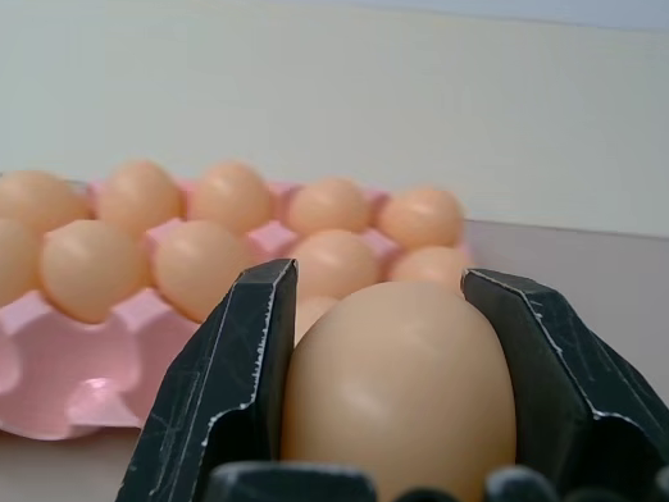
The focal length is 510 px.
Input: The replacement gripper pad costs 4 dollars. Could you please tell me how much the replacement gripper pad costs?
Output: 4 dollars
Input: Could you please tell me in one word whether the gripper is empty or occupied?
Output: Occupied
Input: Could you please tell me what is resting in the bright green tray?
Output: The tray is actually pink, not green, and it holds brown eggs.
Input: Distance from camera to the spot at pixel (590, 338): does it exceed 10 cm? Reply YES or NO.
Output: NO
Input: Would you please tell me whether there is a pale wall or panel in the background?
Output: Yes, there is.
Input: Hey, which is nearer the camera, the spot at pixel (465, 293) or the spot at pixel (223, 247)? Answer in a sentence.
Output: The nearer one is the spot at pixel (465, 293).
